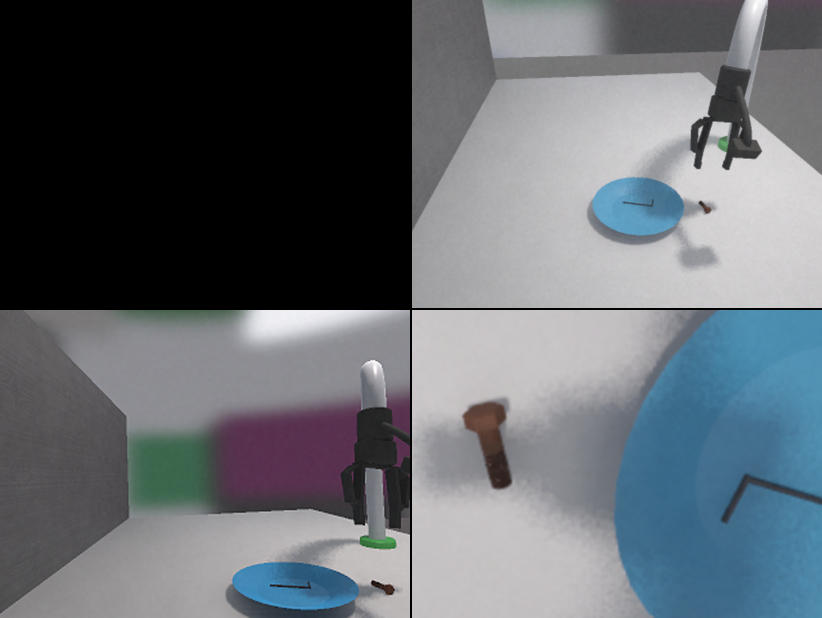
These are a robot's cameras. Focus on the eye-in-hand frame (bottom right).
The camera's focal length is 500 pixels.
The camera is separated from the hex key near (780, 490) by 10.4 inches.
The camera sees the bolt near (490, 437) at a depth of 8.0 inches.
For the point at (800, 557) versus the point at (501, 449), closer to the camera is the point at (501, 449).
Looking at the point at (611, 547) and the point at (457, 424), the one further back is the point at (611, 547).
